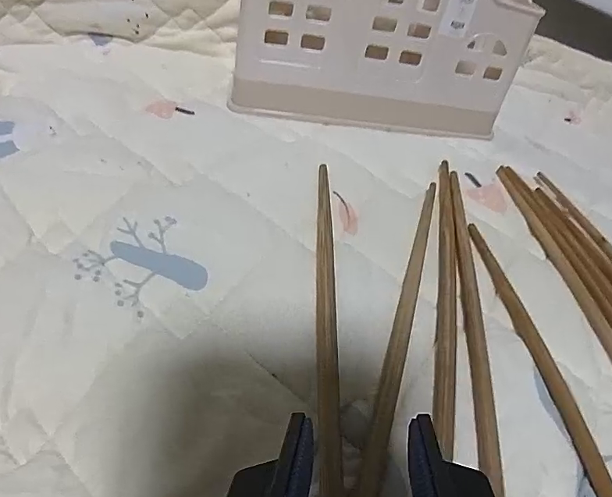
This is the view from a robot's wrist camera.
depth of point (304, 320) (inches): 7
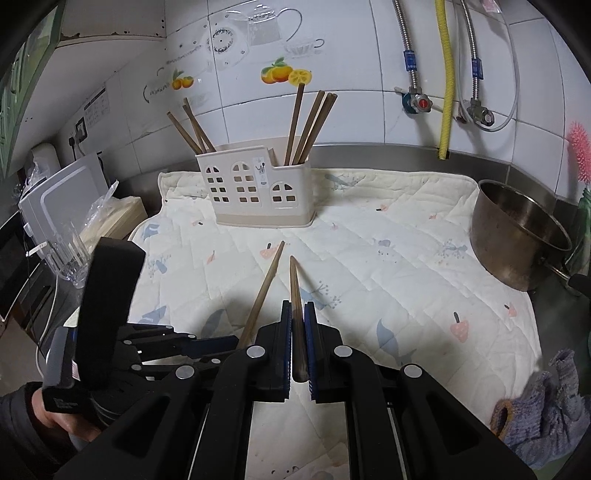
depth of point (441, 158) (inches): 14
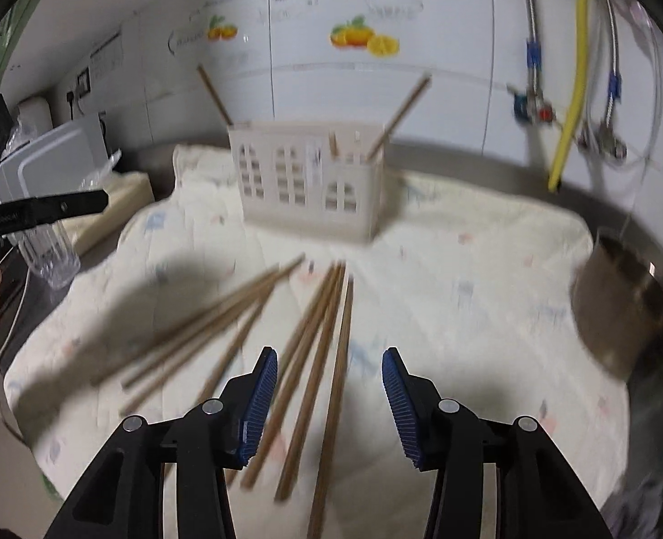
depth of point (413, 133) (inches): 14
